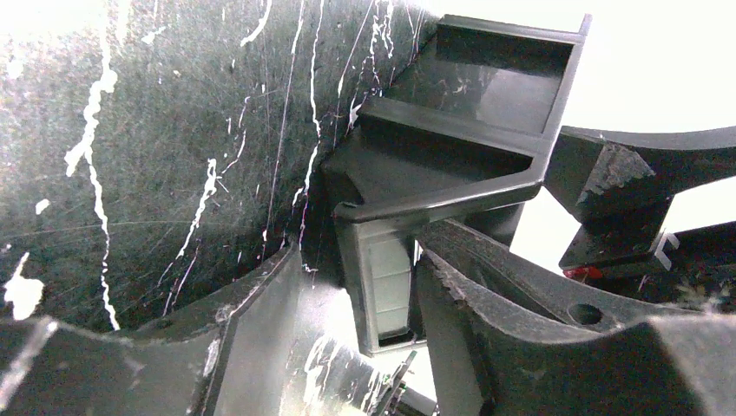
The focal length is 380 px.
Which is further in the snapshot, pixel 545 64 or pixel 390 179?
pixel 545 64

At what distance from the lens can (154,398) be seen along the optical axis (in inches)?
2.19

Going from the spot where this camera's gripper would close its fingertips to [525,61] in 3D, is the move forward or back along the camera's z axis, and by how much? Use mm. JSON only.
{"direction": "forward", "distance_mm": 34}

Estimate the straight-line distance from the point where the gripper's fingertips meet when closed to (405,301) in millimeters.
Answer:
37

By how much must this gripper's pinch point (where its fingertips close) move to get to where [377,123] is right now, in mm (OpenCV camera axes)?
(9, -55, 10)

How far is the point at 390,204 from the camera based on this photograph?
12.0 cm

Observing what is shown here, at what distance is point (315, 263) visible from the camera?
0.176 m

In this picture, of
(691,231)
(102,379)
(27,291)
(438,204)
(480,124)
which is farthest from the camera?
(691,231)

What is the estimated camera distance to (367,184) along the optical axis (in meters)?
0.137

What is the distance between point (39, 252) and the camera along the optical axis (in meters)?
0.069

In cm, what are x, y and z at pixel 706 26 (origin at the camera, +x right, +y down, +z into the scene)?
(48.5, -26.1, 52.3)

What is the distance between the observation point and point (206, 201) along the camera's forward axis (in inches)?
4.01

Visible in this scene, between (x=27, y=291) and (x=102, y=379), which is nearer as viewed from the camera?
(x=102, y=379)

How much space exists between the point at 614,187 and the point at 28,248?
23.1 centimetres

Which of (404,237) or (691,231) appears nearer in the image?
(404,237)

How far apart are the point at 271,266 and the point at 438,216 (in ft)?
0.187

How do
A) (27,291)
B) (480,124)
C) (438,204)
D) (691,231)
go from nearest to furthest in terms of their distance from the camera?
1. (27,291)
2. (438,204)
3. (480,124)
4. (691,231)

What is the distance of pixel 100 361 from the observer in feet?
0.145

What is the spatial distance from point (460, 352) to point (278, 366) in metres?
0.063

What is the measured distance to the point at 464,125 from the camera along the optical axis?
147 mm

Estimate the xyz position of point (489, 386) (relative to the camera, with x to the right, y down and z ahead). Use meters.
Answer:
(0.024, 0.033, 0.070)

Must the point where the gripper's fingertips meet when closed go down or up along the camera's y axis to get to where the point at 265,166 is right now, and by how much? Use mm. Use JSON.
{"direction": "up", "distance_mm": 32}

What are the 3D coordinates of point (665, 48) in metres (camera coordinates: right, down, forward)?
(0.448, -0.242, 0.546)

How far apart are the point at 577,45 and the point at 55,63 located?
0.665 ft

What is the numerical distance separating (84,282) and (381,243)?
0.274 feet

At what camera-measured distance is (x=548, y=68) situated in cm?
17.8
